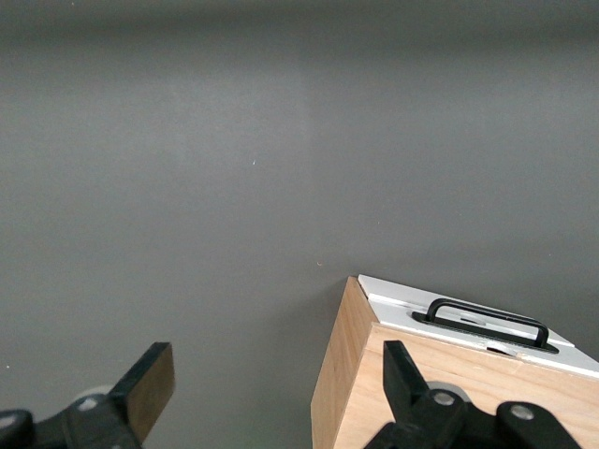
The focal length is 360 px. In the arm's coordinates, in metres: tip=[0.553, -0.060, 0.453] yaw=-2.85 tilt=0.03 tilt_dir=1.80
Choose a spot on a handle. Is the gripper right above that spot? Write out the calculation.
Handle: at (440, 303)
Going straight down, the gripper lands at: (297, 232)
Offset right in the picture ≈ 0.191 m
Offset up in the picture ≈ -0.078 m
Picture right, in the arm's axes = (cos(yaw), sin(yaw)) = (cos(-2.85), sin(-2.85)) = (-0.958, -0.287)
Picture up, in the arm's axes = (-sin(yaw), cos(yaw)) = (0.287, -0.958)
Move = offset right · picture right + offset up · picture up = 0.191 · (-0.958, -0.287) + (-0.078) · (0.287, -0.958) = (-0.205, 0.020) m
Goal = tip + move = (0.553, -0.060) + (-0.205, 0.020) = (0.348, -0.040) m
Distance to move = √((-0.205)² + 0.020²) = 0.206 m
Lined up (within 0.02 m)? 0.206 ≥ 0.02, so no
